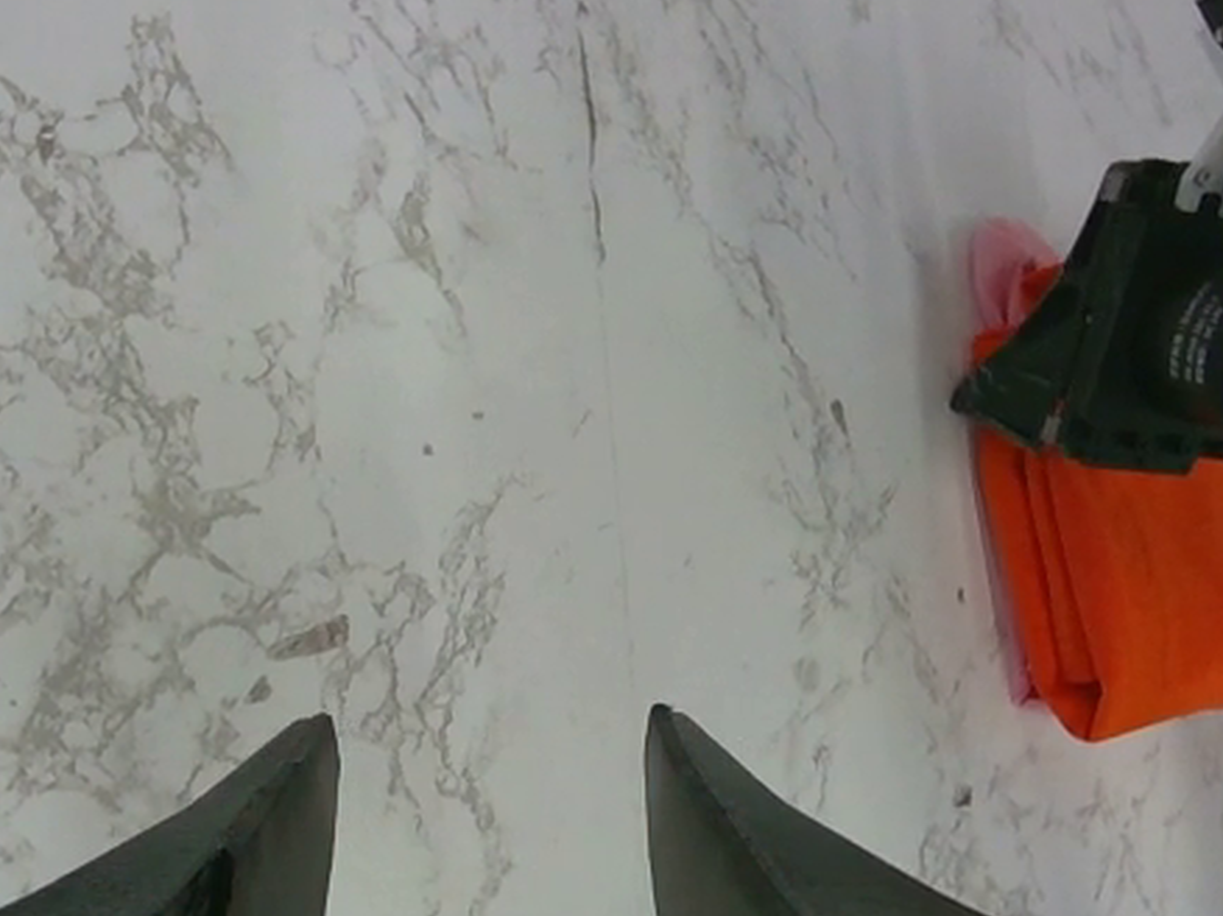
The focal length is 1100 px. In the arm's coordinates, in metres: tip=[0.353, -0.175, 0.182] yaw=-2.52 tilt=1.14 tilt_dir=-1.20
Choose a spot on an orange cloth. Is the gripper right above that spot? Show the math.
Orange cloth: at (1213, 587)
Spot straight below the gripper: (190, 786)
Offset right in the picture ≈ 0.395 m
Offset up in the picture ≈ 0.085 m
Picture right, in the arm's axes = (cos(yaw), sin(yaw)) = (cos(-2.52), sin(-2.52)) = (-0.813, -0.582)
Picture up, in the arm's axes = (-sin(yaw), cos(yaw)) = (0.582, -0.813)
Move = offset right * picture right + offset up * picture up = 0.395 * (-0.813, -0.582) + 0.085 * (0.582, -0.813) = (-0.272, -0.299) m
Goal = tip + move = (0.353, -0.175) + (-0.272, -0.299) = (0.081, -0.474) m
Distance to move = sqrt((-0.272)^2 + (-0.299)^2) = 0.404 m
Lined up (within 0.02 m)? 0.404 >= 0.02, so no
